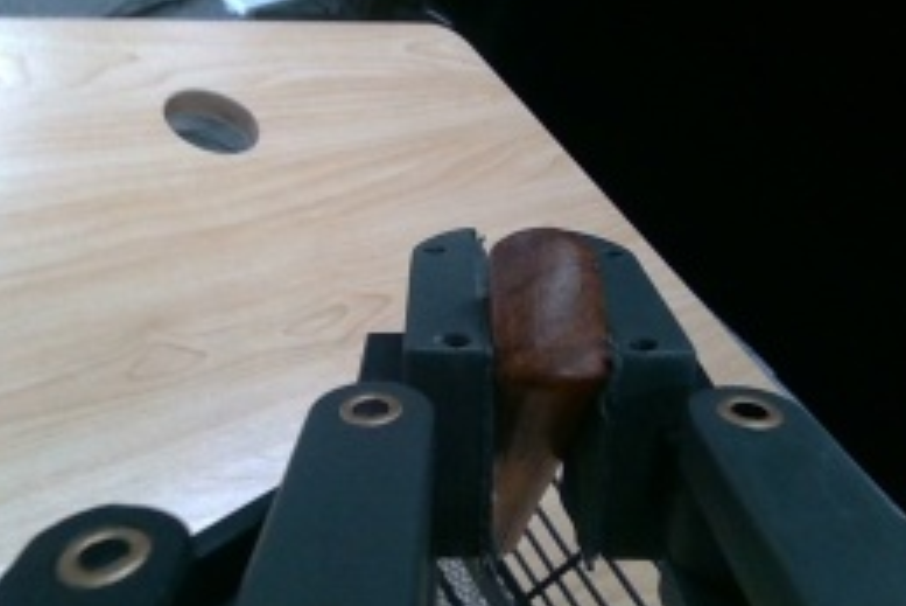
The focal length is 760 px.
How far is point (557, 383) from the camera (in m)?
0.085
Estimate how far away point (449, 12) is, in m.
1.574
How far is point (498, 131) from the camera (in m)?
0.530
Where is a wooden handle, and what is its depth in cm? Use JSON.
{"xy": [547, 320], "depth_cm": 8.9}
